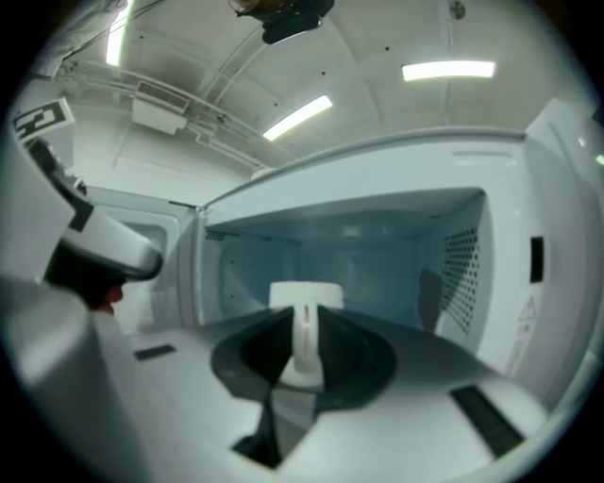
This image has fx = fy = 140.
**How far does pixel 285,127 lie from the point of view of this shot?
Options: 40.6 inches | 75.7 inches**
75.7 inches

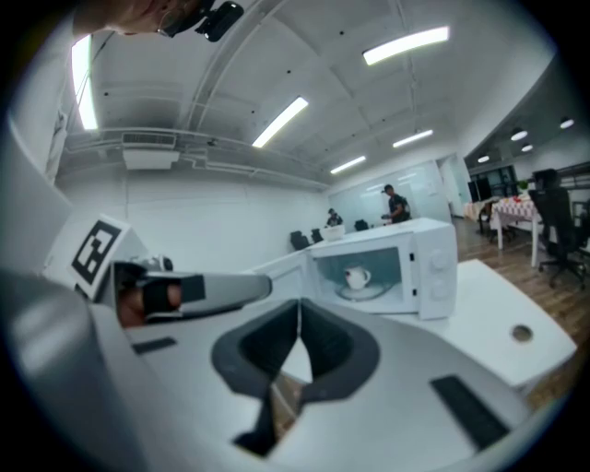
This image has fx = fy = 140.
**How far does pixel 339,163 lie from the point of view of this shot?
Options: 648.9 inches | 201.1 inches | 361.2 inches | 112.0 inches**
201.1 inches

